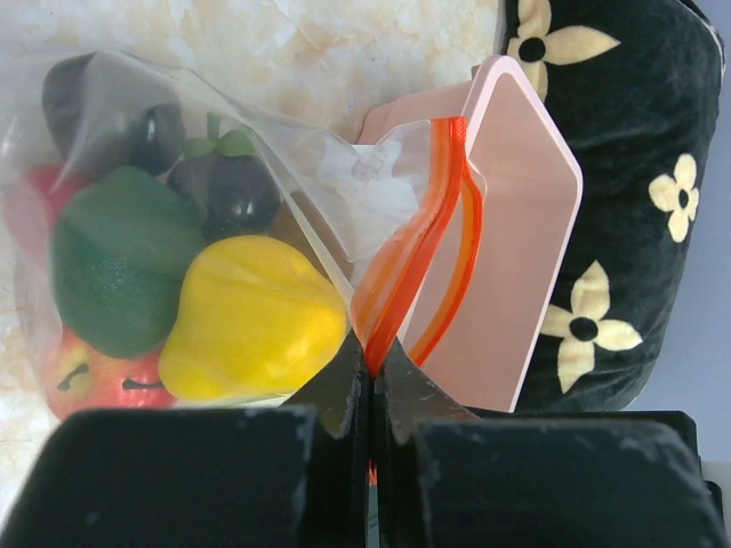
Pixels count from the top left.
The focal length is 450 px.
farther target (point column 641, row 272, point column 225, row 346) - Point column 641, row 272
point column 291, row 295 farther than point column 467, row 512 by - 16 centimetres
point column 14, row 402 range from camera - 27 centimetres
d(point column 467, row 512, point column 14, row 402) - 33 centimetres
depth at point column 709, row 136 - 55 centimetres
